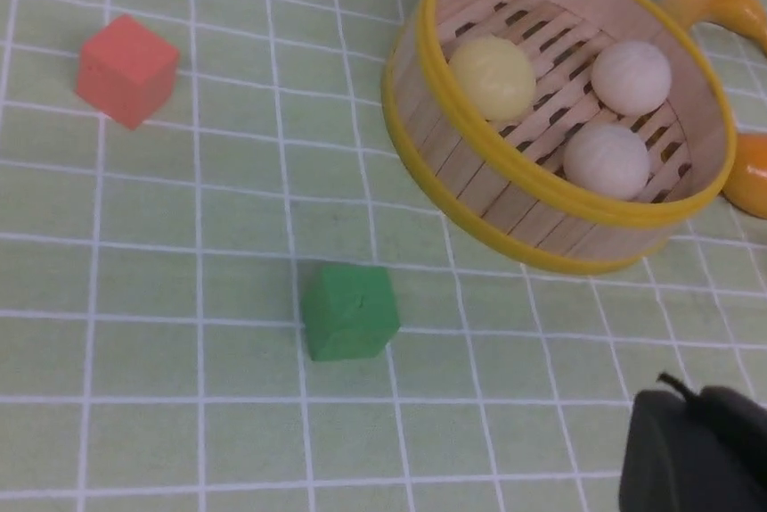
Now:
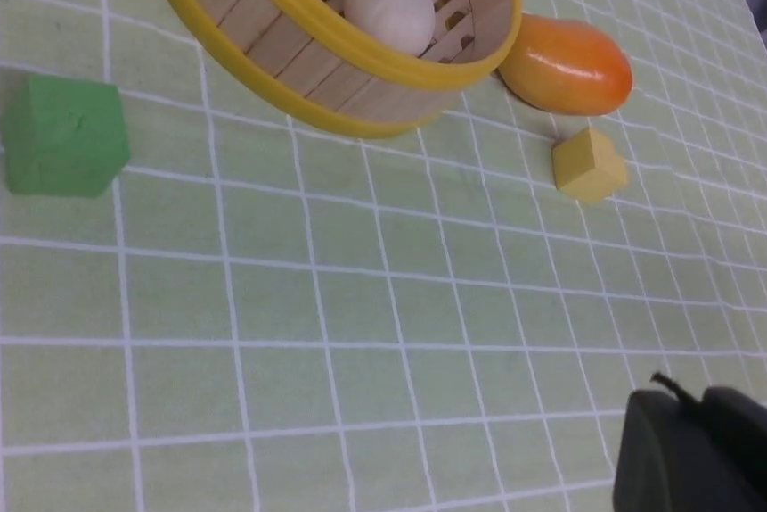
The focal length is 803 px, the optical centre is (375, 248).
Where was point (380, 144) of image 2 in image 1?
[609, 279]
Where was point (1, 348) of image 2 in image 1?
[314, 490]
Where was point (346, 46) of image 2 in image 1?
[571, 206]
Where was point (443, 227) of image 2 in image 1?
[679, 351]
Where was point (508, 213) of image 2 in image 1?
[746, 330]
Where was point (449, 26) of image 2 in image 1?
[665, 158]
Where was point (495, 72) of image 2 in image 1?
[717, 191]
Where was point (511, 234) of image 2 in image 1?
[753, 351]
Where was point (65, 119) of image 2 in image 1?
[350, 301]
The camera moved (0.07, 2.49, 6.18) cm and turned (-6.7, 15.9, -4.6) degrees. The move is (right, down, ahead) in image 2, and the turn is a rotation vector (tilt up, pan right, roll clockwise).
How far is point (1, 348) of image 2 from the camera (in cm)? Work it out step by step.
Match in image 1: (314, 490)
Lens distortion: small
With the camera's turn undone = (314, 490) rotated by (6.7, -15.9, 4.6) degrees = (67, 387)
Disparity in x = 67 - 1 = 66 px
Pixels from centre = 67 - 375 = -308 px
Depth = (focal length * move right - pixels from centre * move ahead) / disparity = (803 * 0.07 - (-308) * 6.18) / 66 = (56.21 - (-1903.44)) / 66 = 1959.65 / 66 = 29.7 cm
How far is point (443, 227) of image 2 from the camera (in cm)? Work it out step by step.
Match in image 1: (679, 351)
Lens distortion: small
With the camera's turn undone = (679, 351) rotated by (6.7, -15.9, 4.6) degrees = (437, 266)
Disparity in y = 266 - 227 = 39 px
Pixels from centre = 266 - 248 = 18 px
Depth = (focal length * move down - pixels from centre * move ahead) / disparity = (803 * 2.49 - 18 * 6.18) / 39 = (1999.47 - 111.24) / 39 = 1888.23 / 39 = 48.4 cm
